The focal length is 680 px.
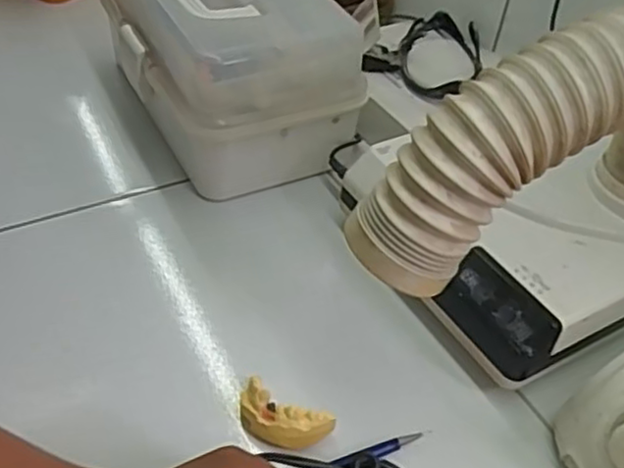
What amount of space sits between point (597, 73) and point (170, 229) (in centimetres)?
36.1

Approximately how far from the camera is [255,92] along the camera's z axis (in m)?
0.491

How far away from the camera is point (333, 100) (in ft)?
1.697

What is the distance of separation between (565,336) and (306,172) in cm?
25.0

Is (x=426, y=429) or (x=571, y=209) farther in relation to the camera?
(x=571, y=209)

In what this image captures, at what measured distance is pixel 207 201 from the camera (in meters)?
0.542

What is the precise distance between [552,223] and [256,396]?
224mm

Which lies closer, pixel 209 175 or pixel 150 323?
pixel 209 175

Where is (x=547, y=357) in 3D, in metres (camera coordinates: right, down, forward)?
(0.139, 0.073, 0.401)

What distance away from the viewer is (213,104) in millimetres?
478

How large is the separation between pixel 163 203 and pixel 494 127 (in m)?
0.317

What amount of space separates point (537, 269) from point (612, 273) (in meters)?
0.046

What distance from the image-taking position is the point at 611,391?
37.0 centimetres

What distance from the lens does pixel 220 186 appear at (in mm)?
532

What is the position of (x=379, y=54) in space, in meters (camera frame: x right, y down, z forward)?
(0.061, -0.164, 0.617)

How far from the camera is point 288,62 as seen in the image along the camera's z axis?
1.649 feet

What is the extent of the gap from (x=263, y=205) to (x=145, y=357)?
0.171 m

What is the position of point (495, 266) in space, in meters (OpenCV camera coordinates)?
(0.113, 0.020, 0.419)

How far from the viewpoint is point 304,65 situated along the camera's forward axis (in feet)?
1.671

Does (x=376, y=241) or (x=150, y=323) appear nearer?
(x=376, y=241)

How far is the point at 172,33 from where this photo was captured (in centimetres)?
51.4

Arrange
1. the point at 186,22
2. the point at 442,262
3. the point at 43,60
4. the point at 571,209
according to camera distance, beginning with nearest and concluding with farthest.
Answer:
the point at 442,262
the point at 571,209
the point at 186,22
the point at 43,60

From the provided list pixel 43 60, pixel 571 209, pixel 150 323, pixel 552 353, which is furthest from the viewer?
pixel 43 60
